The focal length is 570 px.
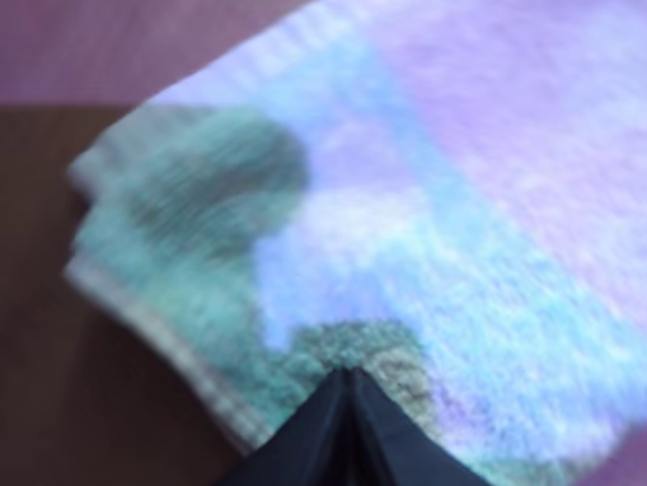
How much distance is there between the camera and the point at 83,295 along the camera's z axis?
0.450 feet

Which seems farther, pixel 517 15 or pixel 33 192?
pixel 517 15

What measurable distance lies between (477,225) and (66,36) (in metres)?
0.114

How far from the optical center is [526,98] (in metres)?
0.157

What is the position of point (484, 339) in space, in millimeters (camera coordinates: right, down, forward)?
(41, 24, 144)

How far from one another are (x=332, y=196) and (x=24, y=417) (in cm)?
8.9

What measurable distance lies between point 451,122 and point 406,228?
0.031m

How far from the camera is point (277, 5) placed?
150 millimetres

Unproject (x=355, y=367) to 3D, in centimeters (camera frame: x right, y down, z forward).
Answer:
(0.7, 2.9, 13.3)

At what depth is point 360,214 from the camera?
14.9cm

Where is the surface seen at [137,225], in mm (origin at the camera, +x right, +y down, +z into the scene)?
(-46, -4, 142)

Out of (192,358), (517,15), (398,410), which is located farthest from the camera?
(517,15)

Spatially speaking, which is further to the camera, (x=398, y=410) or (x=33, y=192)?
(x=33, y=192)

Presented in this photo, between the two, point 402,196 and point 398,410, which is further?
point 402,196

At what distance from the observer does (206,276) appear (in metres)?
0.141

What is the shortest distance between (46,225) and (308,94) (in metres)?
0.072

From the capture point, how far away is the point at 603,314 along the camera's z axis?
149 millimetres

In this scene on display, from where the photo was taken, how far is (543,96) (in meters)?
0.157

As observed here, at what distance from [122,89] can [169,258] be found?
0.142 ft

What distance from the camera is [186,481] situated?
13.1cm

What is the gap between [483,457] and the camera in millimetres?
136

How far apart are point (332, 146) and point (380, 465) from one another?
0.288 feet

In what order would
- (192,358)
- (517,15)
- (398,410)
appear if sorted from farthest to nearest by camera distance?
(517,15)
(192,358)
(398,410)
